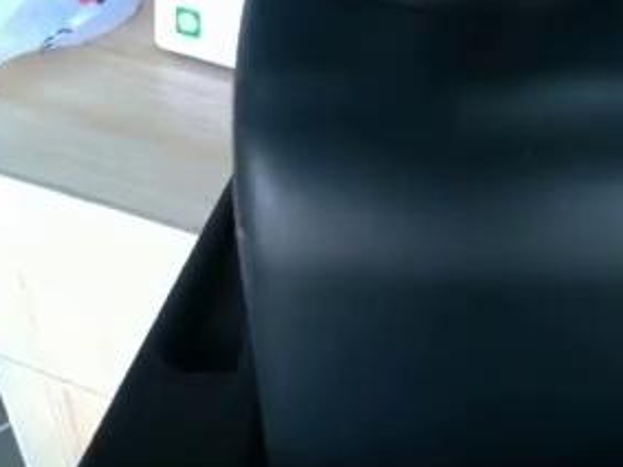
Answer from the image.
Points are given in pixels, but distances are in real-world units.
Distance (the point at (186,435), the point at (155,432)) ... 0.3 centimeters
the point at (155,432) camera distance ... 7.5 centimeters
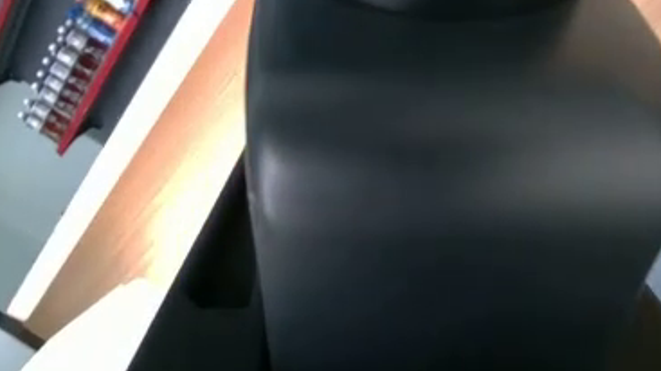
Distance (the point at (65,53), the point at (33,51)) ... 18.9 centimeters
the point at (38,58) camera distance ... 231.0 centimeters
